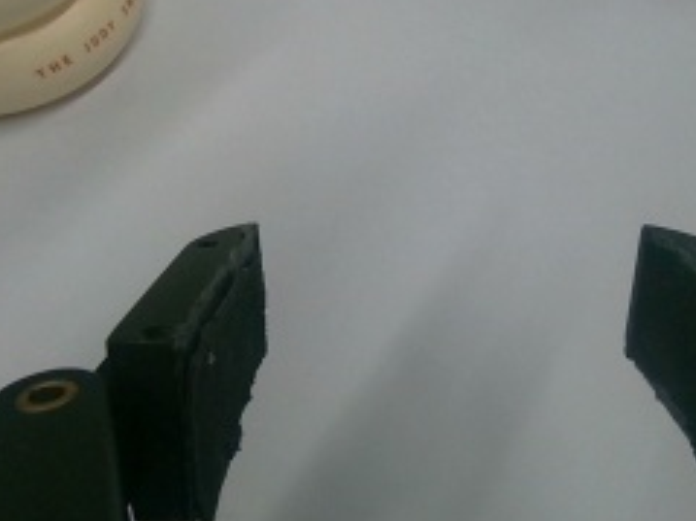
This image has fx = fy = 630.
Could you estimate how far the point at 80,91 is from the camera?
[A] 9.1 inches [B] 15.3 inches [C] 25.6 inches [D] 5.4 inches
A
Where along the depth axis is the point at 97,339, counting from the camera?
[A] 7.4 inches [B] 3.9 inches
A
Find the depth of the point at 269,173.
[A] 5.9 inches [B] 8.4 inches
B
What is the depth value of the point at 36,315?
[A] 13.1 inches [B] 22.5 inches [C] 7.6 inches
C
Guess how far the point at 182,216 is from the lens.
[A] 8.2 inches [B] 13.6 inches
A
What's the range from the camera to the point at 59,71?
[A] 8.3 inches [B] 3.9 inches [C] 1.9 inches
A
